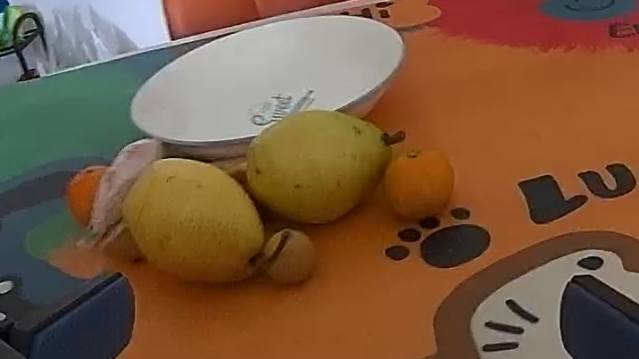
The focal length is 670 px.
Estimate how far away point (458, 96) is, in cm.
47.0
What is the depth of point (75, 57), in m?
1.92
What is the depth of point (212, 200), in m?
0.32
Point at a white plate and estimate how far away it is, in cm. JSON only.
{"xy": [218, 96], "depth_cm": 52.3}
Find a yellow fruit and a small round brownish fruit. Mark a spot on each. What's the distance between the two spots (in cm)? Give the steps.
Yellow fruit: at (193, 221), depth ≈ 31.7 cm
Small round brownish fruit: at (287, 256), depth ≈ 31.8 cm
Offset across the image ≈ 4.9 cm
Depth offset = 31.8 - 31.7 = 0.1 cm
Total distance = sqrt(offset across the image^2 + depth offset^2) = sqrt(4.9^2 + 0.1^2) = 4.9 cm
